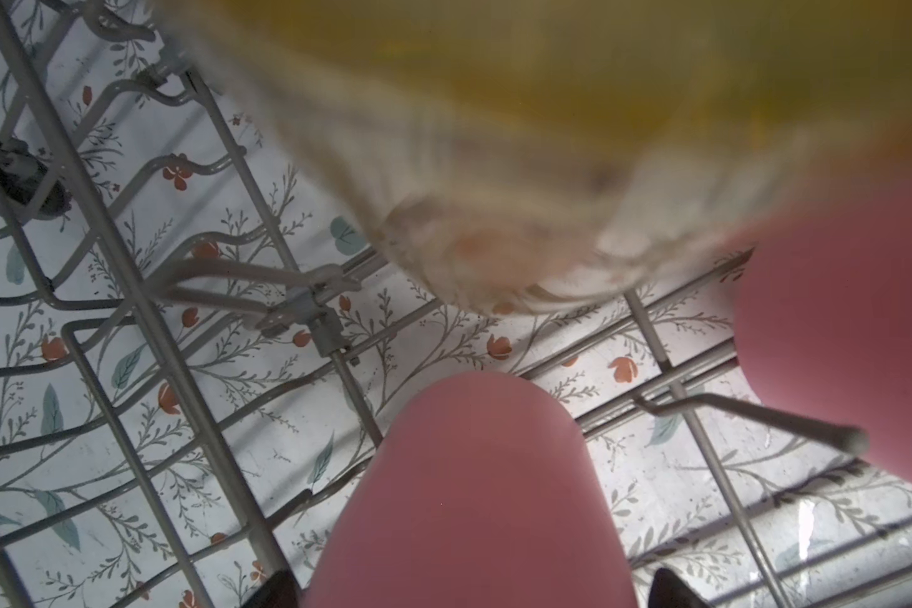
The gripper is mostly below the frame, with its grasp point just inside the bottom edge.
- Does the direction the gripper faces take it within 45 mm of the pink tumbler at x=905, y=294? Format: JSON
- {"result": false}
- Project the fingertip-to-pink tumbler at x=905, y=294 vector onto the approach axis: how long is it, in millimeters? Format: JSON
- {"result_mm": 16}
